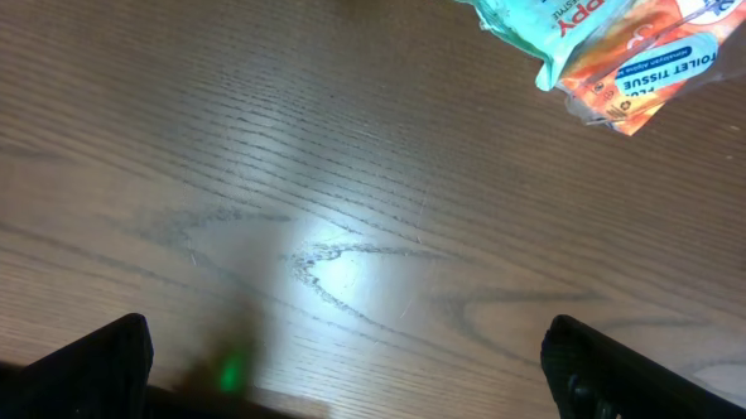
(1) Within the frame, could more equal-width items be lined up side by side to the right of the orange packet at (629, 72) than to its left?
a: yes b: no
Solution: b
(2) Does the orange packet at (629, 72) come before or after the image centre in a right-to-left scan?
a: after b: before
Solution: b
